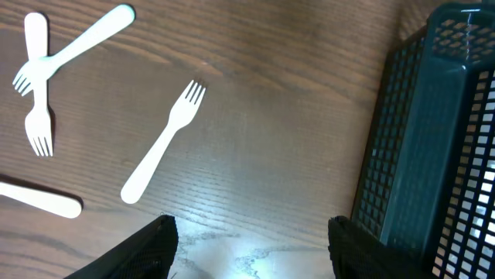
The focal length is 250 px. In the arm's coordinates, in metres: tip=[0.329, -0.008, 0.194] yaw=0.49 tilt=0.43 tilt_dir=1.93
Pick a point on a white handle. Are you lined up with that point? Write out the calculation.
White handle: at (136, 184)
Where the gripper would land: (238, 162)
Gap right in the picture ~ -0.118 m
Gap up in the picture ~ -0.026 m
Picture right, in the arm's axes = (cos(yaw), sin(yaw)) = (cos(0.49), sin(0.49)) = (0.882, 0.471)
Picture up, in the arm's axes = (-sin(yaw), cos(yaw)) = (-0.471, 0.882)
Move = gap right * picture right + gap up * picture up = -0.118 * (0.882, 0.471) + (-0.026) * (-0.471, 0.882) = (-0.092, -0.079) m
New position = tip + move = (0.329, -0.008) + (-0.092, -0.079) = (0.237, -0.087) m
Distance to move = sqrt((-0.092)**2 + (-0.079)**2) = 0.121 m
Lined up (within 0.02 m)? 0.121 >= 0.02, so no
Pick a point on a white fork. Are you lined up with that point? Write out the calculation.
White fork: at (184, 108)
Where the gripper would land: (238, 162)
Gap right in the picture ~ -0.063 m
Gap up in the picture ~ 0.063 m
Picture right, in the arm's axes = (cos(yaw), sin(yaw)) = (cos(0.49), sin(0.49)) = (0.882, 0.471)
Picture up, in the arm's axes = (-sin(yaw), cos(yaw)) = (-0.471, 0.882)
Move = gap right * picture right + gap up * picture up = -0.063 * (0.882, 0.471) + 0.063 * (-0.471, 0.882) = (-0.085, 0.026) m
New position = tip + move = (0.329, -0.008) + (-0.085, 0.026) = (0.244, 0.018) m
Distance to move = sqrt((-0.085)**2 + 0.026**2) = 0.089 m
Lined up (within 0.02 m)? 0.089 >= 0.02, so no
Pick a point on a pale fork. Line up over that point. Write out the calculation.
Pale fork: at (40, 68)
Where the gripper would land: (238, 162)
Gap right in the picture ~ -0.220 m
Gap up in the picture ~ 0.104 m
Picture right, in the arm's axes = (cos(yaw), sin(yaw)) = (cos(0.49), sin(0.49)) = (0.882, 0.471)
Picture up, in the arm's axes = (-sin(yaw), cos(yaw)) = (-0.471, 0.882)
Move = gap right * picture right + gap up * picture up = -0.220 * (0.882, 0.471) + 0.104 * (-0.471, 0.882) = (-0.243, -0.012) m
New position = tip + move = (0.329, -0.008) + (-0.243, -0.012) = (0.086, -0.020) m
Distance to move = sqrt((-0.243)**2 + (-0.012)**2) = 0.243 m
Lined up before moving (within 0.02 m)? 0.243 >= 0.02, so no
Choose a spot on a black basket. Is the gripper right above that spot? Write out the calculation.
Black basket: at (423, 209)
Where the gripper would land: (238, 162)
Gap right in the picture ~ 0.230 m
Gap up in the picture ~ -0.056 m
Picture right, in the arm's axes = (cos(yaw), sin(yaw)) = (cos(0.49), sin(0.49)) = (0.882, 0.471)
Picture up, in the arm's axes = (-sin(yaw), cos(yaw)) = (-0.471, 0.882)
Move = gap right * picture right + gap up * picture up = 0.230 * (0.882, 0.471) + (-0.056) * (-0.471, 0.882) = (0.229, 0.059) m
New position = tip + move = (0.329, -0.008) + (0.229, 0.059) = (0.558, 0.051) m
Distance to move = sqrt(0.229**2 + 0.059**2) = 0.236 m
Lined up (within 0.02 m)? 0.236 >= 0.02, so no
